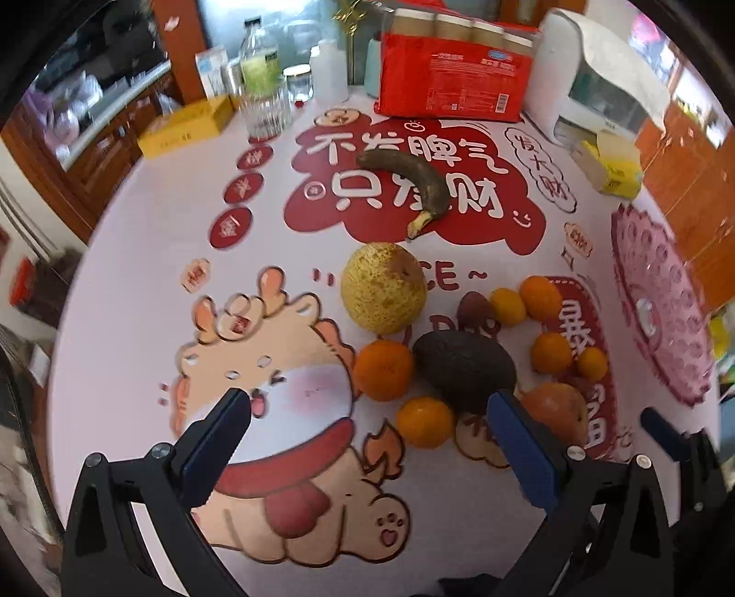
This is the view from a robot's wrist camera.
<question>Quick one: the small orange at pixel <424, 422> or point <258, 417>, which is farther out from the camera?
(1) point <258, 417>
(2) the small orange at pixel <424, 422></question>
<answer>1</answer>
<question>Quick one: point <222, 427> nearer the lens than point <399, 334>?
(1) No
(2) Yes</question>
<answer>2</answer>
<question>Measure the straight-line distance from point <454, 292> to the small orange at pixel <424, 422>.
(1) 7.1 cm
(2) 23.3 cm
(3) 12.8 cm
(4) 42.3 cm</question>
<answer>3</answer>
<question>Figure out the depth difference between point <209, 148> and the closer point <355, 315>
(1) 15.4 cm
(2) 46.6 cm
(3) 81.0 cm
(4) 26.8 cm</question>
<answer>1</answer>
<question>Say how far point <399, 334> is from point <222, 427>.
(1) 17.5 cm
(2) 30.2 cm</question>
<answer>1</answer>
<question>How far away does point <450, 534> sit from the point where this was shot?
(1) 16.9 cm
(2) 12.1 cm
(3) 23.7 cm</question>
<answer>1</answer>
<question>What's the distance from my viewpoint to point <454, 292>?
(1) 25.5 cm
(2) 12.8 cm</question>
<answer>1</answer>
